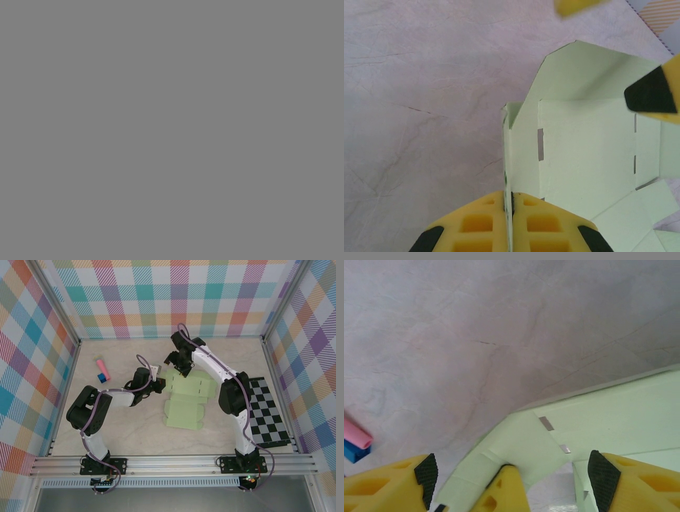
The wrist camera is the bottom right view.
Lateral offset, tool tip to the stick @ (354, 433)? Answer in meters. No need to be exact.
0.27 meters left.
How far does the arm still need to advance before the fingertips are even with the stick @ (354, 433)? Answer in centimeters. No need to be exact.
Roughly 21 centimeters.
